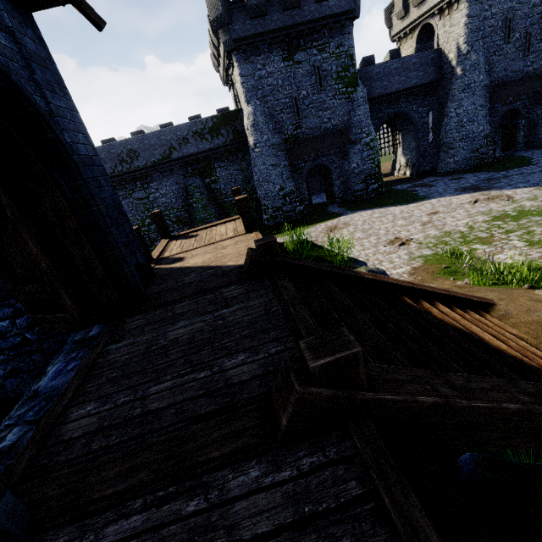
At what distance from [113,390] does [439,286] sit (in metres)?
9.69

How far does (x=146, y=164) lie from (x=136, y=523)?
91.3 ft

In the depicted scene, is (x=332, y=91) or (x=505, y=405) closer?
(x=505, y=405)

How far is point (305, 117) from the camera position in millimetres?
23328

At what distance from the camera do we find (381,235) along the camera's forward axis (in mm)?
15570

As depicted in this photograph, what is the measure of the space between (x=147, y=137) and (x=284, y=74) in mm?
12929

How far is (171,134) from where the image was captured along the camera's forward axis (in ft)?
79.7

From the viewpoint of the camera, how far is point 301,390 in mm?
1802

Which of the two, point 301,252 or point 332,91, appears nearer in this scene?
point 301,252

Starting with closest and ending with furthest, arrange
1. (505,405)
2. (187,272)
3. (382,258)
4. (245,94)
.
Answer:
(505,405), (187,272), (382,258), (245,94)

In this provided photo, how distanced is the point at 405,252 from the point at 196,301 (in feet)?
37.8

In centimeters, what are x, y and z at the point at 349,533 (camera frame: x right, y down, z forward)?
(41, 139, 143)

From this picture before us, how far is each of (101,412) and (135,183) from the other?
2732 cm

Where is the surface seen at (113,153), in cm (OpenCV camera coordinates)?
(-1396, -1042, 2408)

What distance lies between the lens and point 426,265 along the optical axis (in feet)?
37.5

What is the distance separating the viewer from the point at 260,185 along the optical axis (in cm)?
2445

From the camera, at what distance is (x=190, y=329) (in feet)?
12.1

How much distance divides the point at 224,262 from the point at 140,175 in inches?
943

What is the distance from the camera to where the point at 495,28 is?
76.8 ft

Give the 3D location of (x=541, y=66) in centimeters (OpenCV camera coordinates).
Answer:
(2521, -1906, 2525)

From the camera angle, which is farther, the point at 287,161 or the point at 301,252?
the point at 287,161

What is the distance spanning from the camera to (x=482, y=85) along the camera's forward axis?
24344 millimetres

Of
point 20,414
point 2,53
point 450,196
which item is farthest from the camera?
point 450,196
